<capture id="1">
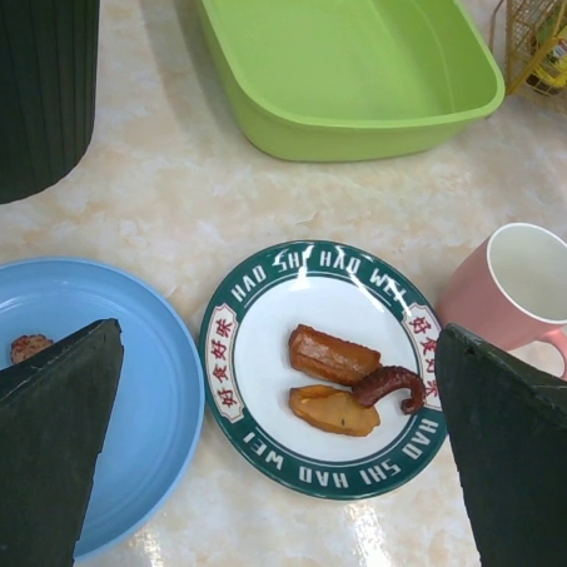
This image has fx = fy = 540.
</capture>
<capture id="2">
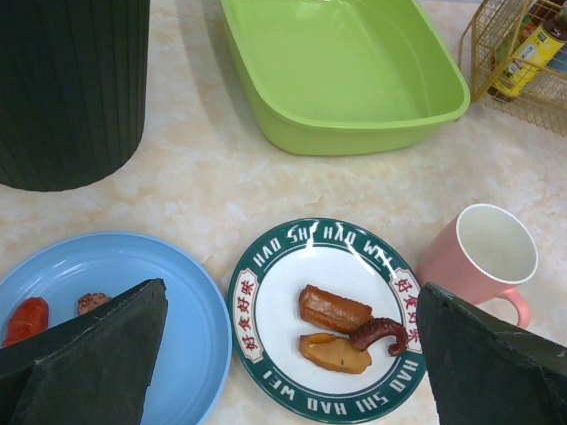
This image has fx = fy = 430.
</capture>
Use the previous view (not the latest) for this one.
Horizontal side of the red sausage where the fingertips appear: left
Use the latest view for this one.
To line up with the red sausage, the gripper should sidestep left.
